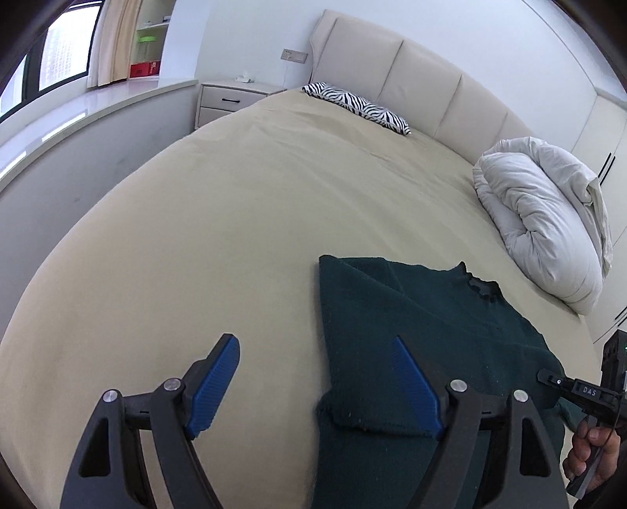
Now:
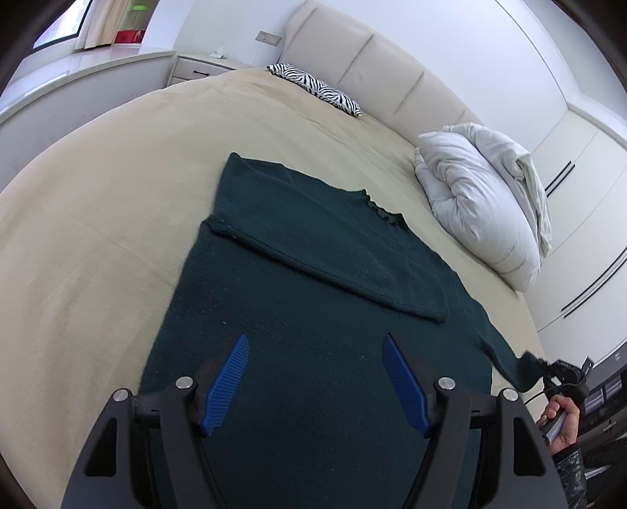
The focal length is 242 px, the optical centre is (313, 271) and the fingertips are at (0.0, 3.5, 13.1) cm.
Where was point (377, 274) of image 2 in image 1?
[491, 382]
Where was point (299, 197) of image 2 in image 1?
[415, 313]
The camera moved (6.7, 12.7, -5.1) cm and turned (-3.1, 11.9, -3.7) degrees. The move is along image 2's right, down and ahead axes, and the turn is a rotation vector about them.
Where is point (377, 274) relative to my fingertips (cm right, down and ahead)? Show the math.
In image 1: (491, 382)
Lens distortion: too large to triangulate
Depth ≈ 27.8 cm
Right of the camera ≈ 7.5 cm
Down from the camera ≈ 0.3 cm
From the fingertips = (right, down, depth) − fingertips = (7.5, 0.3, 27.8) − (0.0, 3.5, 13.1) = (7.5, -3.2, 14.7) cm
Would closing now pinch that exact spot? no
